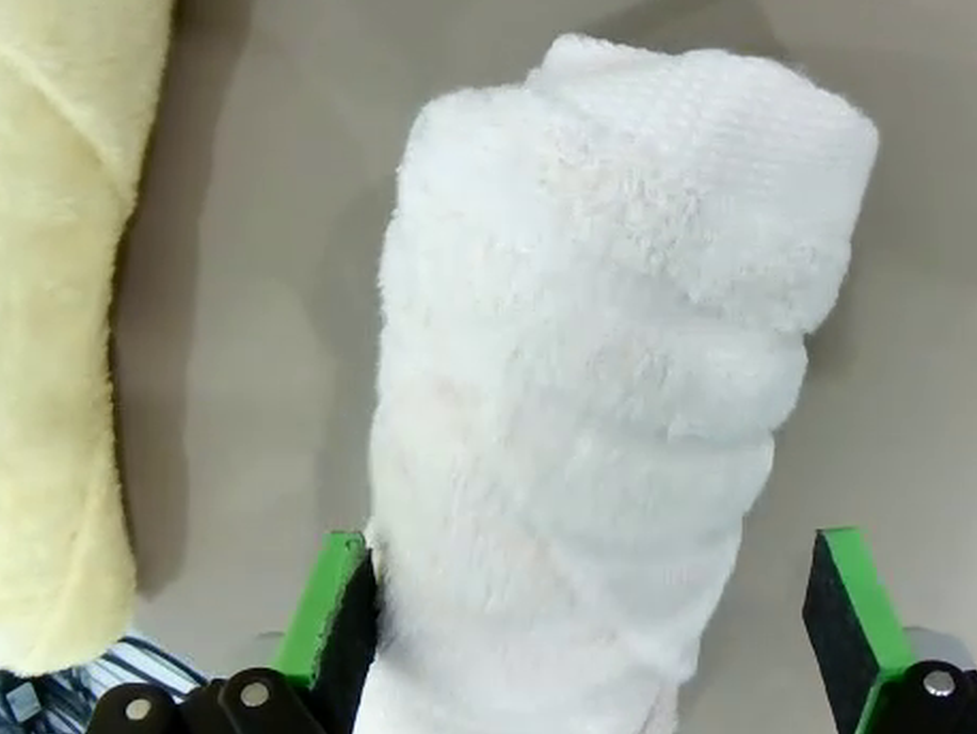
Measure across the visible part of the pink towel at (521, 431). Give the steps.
Real size ≈ 6.6 cm
Opposite edges: (378, 396), (761, 492)
Size in the image = √((761 - 378)² + (492 - 396)²) = 395 px
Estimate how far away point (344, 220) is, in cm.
17.7
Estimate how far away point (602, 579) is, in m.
0.120
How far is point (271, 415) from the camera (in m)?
0.199
